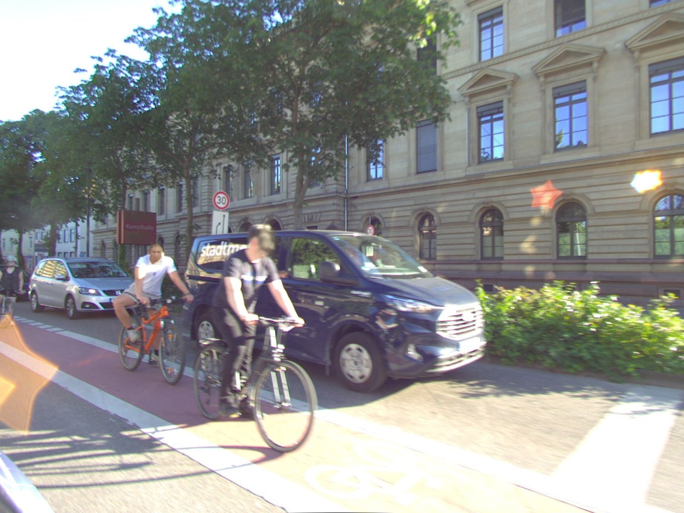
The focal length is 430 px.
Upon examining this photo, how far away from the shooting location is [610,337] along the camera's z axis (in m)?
5.76

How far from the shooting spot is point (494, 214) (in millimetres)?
20527

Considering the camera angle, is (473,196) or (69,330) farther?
(473,196)

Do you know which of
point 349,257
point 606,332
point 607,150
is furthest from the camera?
point 607,150

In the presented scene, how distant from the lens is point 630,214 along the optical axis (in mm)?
16555

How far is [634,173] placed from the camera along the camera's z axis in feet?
54.3

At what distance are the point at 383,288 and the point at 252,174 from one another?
88.4ft

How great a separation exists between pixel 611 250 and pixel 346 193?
14233mm

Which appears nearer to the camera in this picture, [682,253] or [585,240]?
[682,253]

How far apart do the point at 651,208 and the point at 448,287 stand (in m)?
15.7

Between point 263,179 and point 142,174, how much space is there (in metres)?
9.80

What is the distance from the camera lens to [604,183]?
676 inches

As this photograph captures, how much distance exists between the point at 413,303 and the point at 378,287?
0.42 meters

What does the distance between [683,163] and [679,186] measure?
809mm

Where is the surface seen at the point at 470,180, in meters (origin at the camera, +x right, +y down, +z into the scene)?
(6.20, -3.57, 20.51)

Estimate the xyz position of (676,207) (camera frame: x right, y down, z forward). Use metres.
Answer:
(12.55, -1.79, 15.98)

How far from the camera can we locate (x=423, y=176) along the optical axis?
74.0ft

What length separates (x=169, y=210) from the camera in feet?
132

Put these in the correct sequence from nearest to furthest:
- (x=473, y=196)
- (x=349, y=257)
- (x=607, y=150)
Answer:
(x=349, y=257) → (x=607, y=150) → (x=473, y=196)

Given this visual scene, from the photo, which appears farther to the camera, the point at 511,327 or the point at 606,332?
the point at 511,327

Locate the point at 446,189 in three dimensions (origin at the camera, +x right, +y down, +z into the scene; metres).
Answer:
(5.32, -3.29, 21.62)

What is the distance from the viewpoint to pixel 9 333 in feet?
31.3

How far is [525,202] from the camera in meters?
19.1
